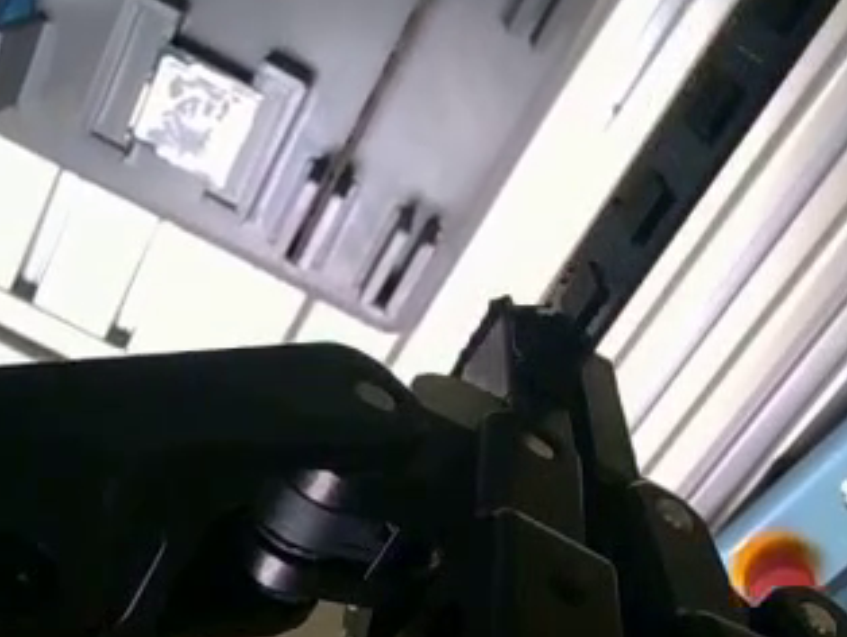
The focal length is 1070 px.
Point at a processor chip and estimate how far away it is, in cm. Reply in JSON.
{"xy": [198, 112], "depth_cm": 36.7}
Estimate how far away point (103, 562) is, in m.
0.08
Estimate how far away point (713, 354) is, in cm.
43.3
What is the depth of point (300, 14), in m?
0.36
